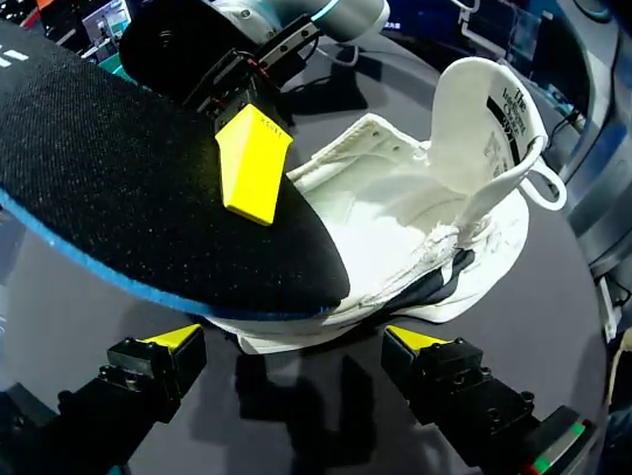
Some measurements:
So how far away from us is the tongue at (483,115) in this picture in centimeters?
8.2 centimetres.
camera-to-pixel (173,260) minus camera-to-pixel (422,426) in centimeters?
-8.6 centimetres.
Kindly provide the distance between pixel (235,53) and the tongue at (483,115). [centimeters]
13.1 centimetres.
